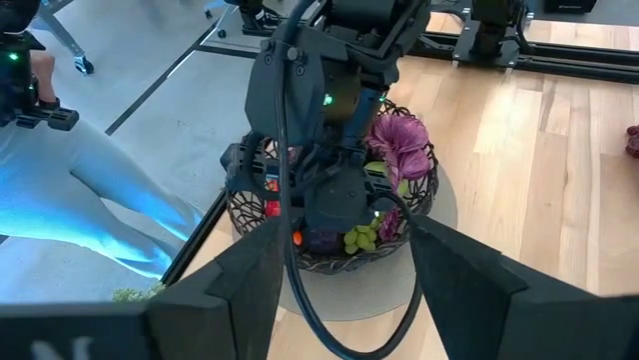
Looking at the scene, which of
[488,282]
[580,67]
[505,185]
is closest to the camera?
[488,282]

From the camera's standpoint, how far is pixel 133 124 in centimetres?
215.6

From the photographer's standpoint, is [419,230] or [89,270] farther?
[89,270]

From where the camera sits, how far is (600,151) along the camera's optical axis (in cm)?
53.5

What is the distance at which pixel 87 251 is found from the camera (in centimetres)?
157.6

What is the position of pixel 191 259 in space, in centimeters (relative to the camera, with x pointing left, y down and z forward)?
(21.7, 13.9, 54.3)

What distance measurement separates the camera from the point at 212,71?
7.840 ft

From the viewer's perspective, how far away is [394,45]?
0.23 m

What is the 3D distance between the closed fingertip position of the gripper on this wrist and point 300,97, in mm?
129

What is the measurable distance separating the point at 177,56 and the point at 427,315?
9.047 feet

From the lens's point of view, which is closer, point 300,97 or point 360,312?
point 300,97

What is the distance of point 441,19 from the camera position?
0.82 m

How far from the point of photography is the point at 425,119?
639 millimetres

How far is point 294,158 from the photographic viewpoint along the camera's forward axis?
0.29 metres

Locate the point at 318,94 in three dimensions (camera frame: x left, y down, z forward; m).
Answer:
(0.001, -0.054, 0.209)

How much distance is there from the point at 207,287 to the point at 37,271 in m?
2.06

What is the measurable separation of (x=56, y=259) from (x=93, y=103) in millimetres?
1265

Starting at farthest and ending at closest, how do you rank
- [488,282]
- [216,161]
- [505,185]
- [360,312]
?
[216,161], [505,185], [360,312], [488,282]

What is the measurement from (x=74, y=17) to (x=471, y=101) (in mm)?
4102

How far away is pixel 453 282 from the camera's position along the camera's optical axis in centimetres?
7.7

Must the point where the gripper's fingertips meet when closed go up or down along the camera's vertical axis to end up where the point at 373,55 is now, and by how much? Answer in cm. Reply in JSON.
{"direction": "up", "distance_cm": 10.6}

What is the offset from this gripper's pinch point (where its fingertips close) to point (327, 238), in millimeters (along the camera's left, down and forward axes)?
(-2, 70, 355)

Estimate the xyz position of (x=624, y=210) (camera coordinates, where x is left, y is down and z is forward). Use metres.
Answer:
(-0.454, 0.050, 0.472)

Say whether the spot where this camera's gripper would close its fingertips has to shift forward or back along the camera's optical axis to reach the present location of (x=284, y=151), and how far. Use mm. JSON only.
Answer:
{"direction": "forward", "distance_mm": 118}

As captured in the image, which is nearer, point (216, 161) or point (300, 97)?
point (300, 97)

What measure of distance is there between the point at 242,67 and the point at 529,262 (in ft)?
7.54
